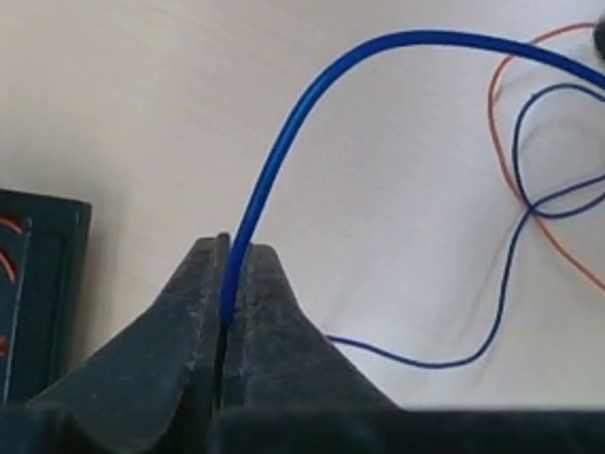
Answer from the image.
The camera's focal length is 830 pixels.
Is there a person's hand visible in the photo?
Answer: No, there is not.
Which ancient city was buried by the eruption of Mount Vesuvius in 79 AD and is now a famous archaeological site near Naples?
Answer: The city was Pompeii.
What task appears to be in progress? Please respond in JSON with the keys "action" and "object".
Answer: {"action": "gripping or handling", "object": "thick blue cable"}
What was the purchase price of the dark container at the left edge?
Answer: The photo cannot show its price.
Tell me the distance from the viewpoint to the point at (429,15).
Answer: 0.353 metres
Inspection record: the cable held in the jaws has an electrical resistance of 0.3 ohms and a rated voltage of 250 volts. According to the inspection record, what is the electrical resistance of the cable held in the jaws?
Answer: 0.3 ohms
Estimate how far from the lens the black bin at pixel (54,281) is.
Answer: 0.351 metres
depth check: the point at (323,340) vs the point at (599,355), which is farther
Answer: the point at (599,355)
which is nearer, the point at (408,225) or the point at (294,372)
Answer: the point at (294,372)
